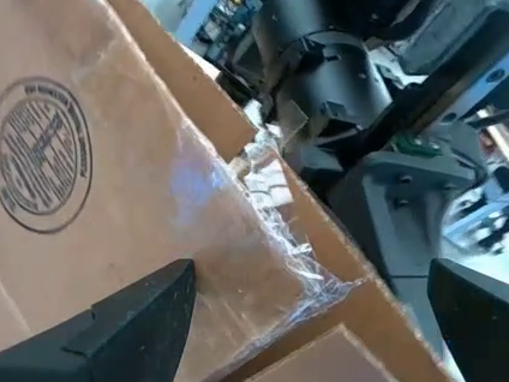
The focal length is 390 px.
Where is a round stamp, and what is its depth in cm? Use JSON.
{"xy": [37, 133], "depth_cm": 12.4}
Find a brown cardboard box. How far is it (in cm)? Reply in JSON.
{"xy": [17, 252], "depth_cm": 13.3}
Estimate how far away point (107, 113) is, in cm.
11.4
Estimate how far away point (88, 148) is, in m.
0.118
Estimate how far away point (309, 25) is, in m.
0.198
